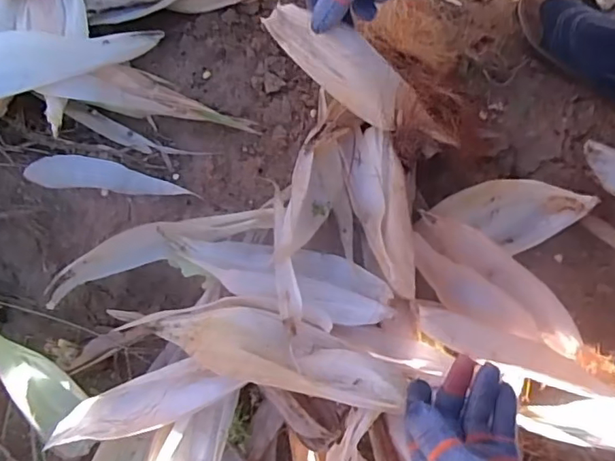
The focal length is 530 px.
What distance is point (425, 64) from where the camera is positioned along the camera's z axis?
54.8 centimetres

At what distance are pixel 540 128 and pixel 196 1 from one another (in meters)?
0.411

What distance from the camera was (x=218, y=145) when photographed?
0.577 metres

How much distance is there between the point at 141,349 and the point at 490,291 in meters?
0.350

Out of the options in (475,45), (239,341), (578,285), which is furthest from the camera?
(475,45)

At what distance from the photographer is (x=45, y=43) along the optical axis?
498 mm

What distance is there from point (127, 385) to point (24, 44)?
329 mm

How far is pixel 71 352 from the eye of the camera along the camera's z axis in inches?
19.58

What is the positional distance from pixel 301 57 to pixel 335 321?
10.01 inches

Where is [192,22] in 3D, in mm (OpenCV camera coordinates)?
(-130, -236, 605)

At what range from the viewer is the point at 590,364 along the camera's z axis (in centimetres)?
52.2

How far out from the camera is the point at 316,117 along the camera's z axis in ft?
1.947

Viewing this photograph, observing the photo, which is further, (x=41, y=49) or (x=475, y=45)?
(x=475, y=45)

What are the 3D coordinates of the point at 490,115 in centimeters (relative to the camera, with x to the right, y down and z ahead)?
(21.0, -13.2, 61.3)

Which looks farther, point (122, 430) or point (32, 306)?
point (32, 306)

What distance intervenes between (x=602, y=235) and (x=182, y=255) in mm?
435

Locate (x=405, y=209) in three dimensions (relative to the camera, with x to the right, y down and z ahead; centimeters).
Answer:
(9.5, -2.1, 52.1)

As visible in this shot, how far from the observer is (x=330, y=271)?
1.738ft

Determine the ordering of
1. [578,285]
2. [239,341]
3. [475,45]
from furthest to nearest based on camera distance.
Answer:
[475,45] > [578,285] > [239,341]

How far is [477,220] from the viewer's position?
56.2cm

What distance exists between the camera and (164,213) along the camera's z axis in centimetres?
55.3

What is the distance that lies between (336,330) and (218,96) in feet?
0.933

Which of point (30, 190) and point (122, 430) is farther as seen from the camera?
point (30, 190)
